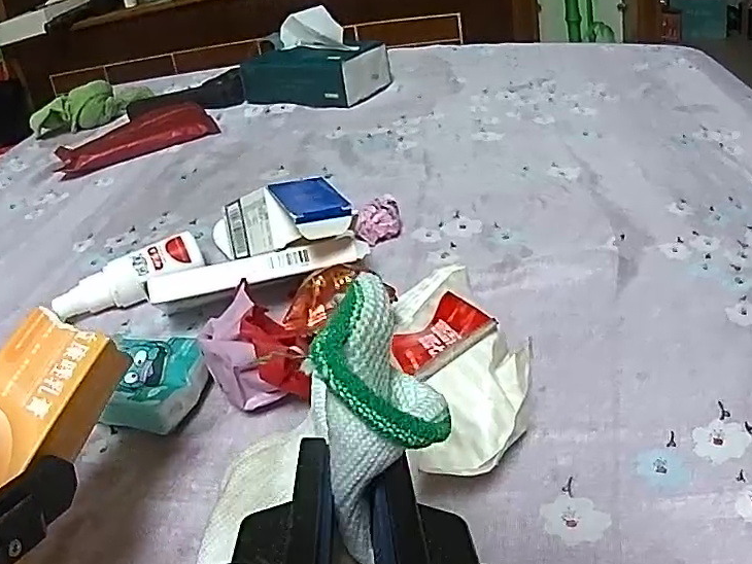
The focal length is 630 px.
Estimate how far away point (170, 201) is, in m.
0.493
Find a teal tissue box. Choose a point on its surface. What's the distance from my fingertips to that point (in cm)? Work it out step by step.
Where the fingertips would meet: pixel (345, 468), depth ≈ 12.9 cm
Teal tissue box: pixel (314, 77), depth ≈ 61.4 cm
Ahead = object depth - fingertip depth = 61.4 - 12.9 = 48.5 cm
Right of the fingertips ≈ -2.7 cm
Down from the fingertips ≈ -25.5 cm
Distance = √(ahead² + right² + down²) = √(48.5² + (-2.7)² + (-25.5)²) = 54.9 cm
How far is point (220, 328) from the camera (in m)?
0.270
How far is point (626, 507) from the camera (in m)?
0.201
